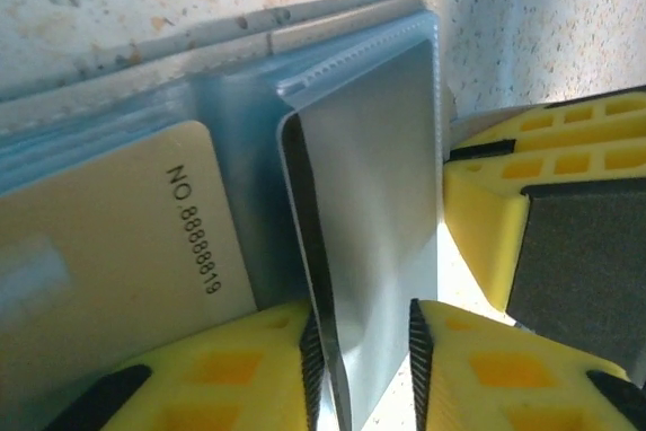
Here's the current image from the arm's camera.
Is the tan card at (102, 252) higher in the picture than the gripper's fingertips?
Yes.

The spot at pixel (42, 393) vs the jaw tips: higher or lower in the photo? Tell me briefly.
The spot at pixel (42, 393) is lower in the photo.

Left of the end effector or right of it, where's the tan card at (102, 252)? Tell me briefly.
Left, that's it.

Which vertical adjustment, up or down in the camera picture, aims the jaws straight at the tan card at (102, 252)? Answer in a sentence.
It's up.

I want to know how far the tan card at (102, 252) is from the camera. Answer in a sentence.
I'd estimate 59 mm.

